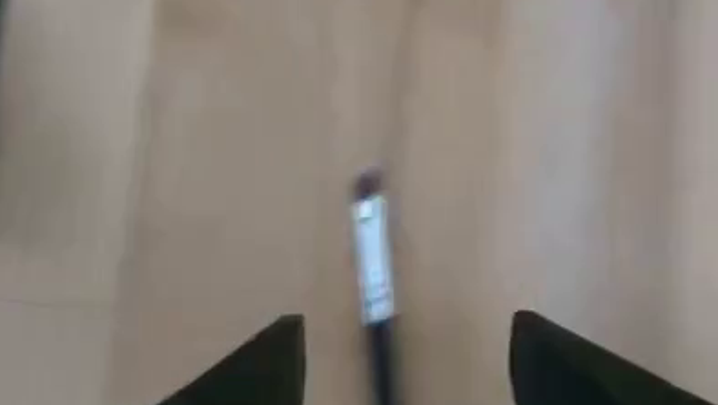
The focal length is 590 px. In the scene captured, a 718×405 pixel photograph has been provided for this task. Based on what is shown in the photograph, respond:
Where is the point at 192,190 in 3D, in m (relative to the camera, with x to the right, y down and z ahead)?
(-0.044, -0.003, 0.155)

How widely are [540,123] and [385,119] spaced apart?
0.131 ft

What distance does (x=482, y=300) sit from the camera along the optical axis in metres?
0.149

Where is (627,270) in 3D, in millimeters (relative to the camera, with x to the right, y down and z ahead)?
(68, 17, 149)

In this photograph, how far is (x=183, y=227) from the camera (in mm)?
154

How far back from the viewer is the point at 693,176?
0.495 feet

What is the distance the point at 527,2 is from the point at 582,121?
0.034 metres

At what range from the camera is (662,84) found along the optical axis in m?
0.154

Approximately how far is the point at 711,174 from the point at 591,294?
0.142 feet

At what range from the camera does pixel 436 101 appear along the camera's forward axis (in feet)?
0.510

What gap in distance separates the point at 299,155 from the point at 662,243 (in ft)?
0.312

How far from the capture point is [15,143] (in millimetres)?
158

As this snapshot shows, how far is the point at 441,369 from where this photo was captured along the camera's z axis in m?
0.147

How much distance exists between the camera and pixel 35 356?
15.1 centimetres

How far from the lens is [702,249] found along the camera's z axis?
14.9 centimetres

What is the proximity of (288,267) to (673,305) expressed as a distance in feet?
0.320

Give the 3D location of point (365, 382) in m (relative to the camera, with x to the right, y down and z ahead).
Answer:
(0.002, 0.046, 0.147)

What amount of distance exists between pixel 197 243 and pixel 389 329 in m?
0.055
